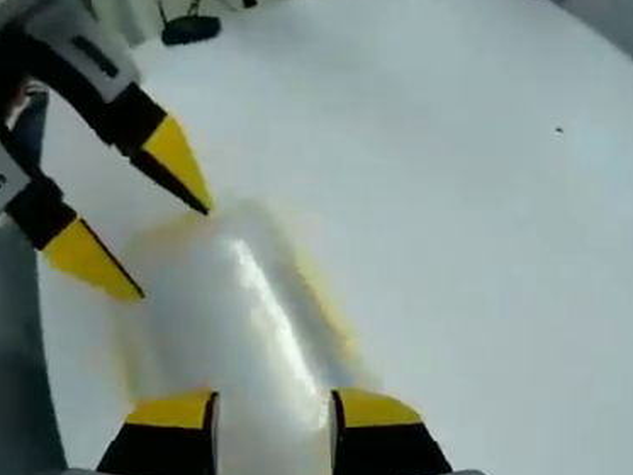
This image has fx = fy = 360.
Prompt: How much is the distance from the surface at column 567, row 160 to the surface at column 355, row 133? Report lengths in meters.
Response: 0.253m

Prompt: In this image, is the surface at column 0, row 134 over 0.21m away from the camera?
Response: no

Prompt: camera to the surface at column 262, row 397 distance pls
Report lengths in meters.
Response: 0.218m

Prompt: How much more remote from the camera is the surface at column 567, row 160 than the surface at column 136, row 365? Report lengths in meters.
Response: 0.107m

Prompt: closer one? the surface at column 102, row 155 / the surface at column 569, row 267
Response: the surface at column 569, row 267

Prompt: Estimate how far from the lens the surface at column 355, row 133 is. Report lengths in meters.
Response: 0.348m

